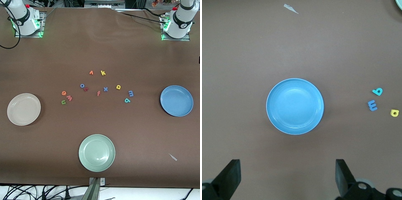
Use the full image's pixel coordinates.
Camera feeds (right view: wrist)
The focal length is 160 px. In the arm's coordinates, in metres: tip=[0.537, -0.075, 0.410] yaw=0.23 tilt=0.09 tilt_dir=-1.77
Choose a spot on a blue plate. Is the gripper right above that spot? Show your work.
Blue plate: at (294, 106)
Spot straight below the gripper: (300, 99)
Error right in the image: about -0.019 m
Error up in the image: about -0.025 m
Image right, in the arm's axes = (cos(yaw), sin(yaw)) = (cos(0.23), sin(0.23)) = (0.974, 0.228)
Image up, in the arm's axes = (-sin(yaw), cos(yaw)) = (-0.228, 0.974)
Move = error right * image right + error up * image up = -0.019 * (0.974, 0.228) + (-0.025) * (-0.228, 0.974) = (-0.013, -0.029) m
New position = tip + move = (0.537, -0.075) + (-0.013, -0.029) = (0.524, -0.104) m
Distance to move = sqrt((-0.013)^2 + (-0.029)^2) = 0.032 m
Lined up (within 0.02 m)? 0.032 >= 0.02, so no
